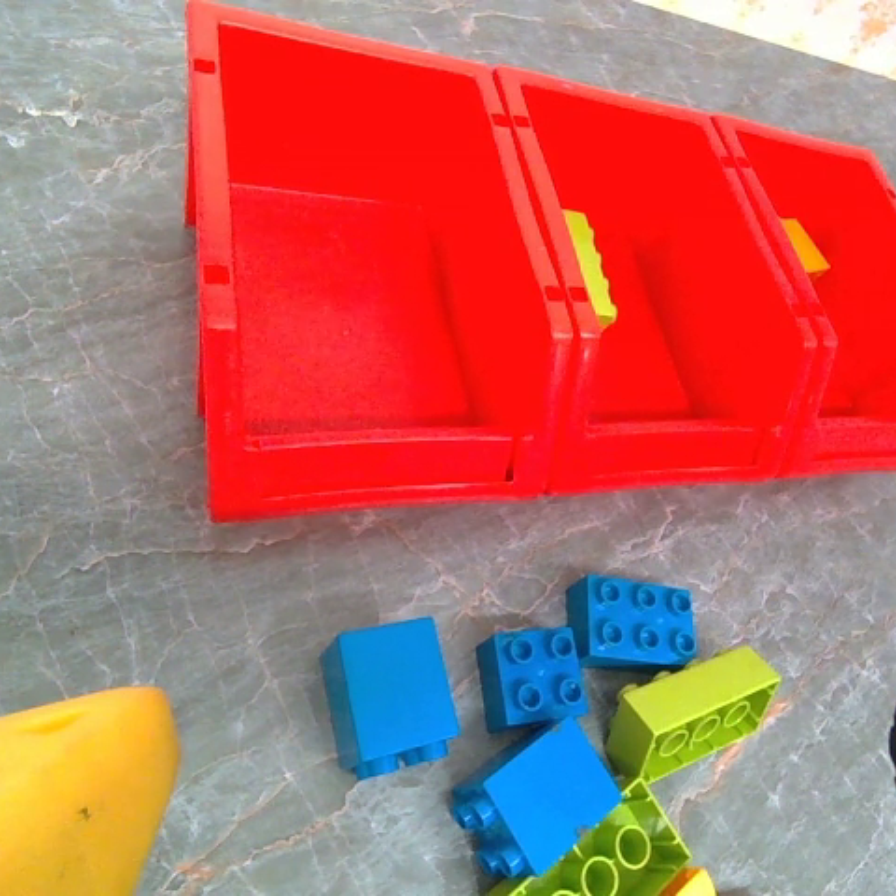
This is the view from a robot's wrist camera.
### Estimate the distance between the camera and the legos at pixel (x=631, y=618).
[1] 0.286 m
[2] 0.511 m
1

### Sanity check: how long is the legos at pixel (x=631, y=618) really?
[1] 0.134 m
[2] 0.052 m
[3] 0.083 m
[4] 0.215 m
2

### how wide is the legos at pixel (x=631, y=618), more than 0.02 m?
[1] No
[2] Yes
2

